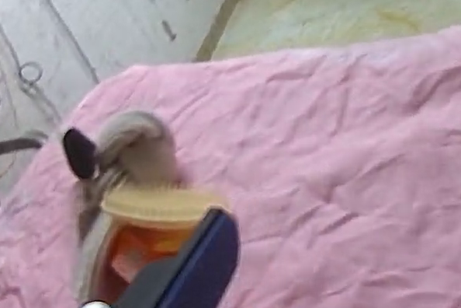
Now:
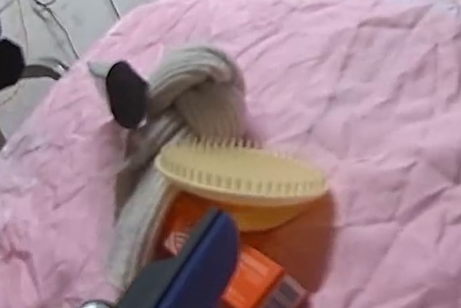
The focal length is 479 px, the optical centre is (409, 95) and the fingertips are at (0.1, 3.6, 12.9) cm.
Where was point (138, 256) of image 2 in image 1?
[91, 278]
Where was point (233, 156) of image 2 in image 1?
[166, 195]
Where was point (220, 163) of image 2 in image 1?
[156, 201]
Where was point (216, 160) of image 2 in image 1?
[153, 199]
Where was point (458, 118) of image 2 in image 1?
[335, 148]
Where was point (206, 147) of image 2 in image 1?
[145, 190]
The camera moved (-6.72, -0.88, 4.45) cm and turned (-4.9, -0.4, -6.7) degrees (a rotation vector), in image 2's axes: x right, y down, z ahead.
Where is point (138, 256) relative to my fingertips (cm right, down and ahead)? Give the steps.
Same point in image 1: (91, 278)
Lens distortion: too large to triangulate
Estimated depth ≈ 16.9 cm
Right of the camera ≈ -11.3 cm
Down from the camera ≈ 6.7 cm
Offset = (right, down, depth) − fingertips = (-11.3, 6.7, 16.9) − (0.1, 3.6, 12.9) = (-11.4, 3.1, 4.0) cm
Between the fingers? no
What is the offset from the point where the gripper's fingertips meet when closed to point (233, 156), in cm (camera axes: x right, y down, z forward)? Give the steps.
Same point in image 1: (166, 195)
Lens distortion: too large to triangulate
Estimated depth ≈ 20.9 cm
Right of the camera ≈ -8.1 cm
Down from the camera ≈ 2.8 cm
Offset = (right, down, depth) − fingertips = (-8.1, 2.8, 20.9) − (0.1, 3.6, 12.9) = (-8.2, -0.8, 8.0) cm
Between the fingers? no
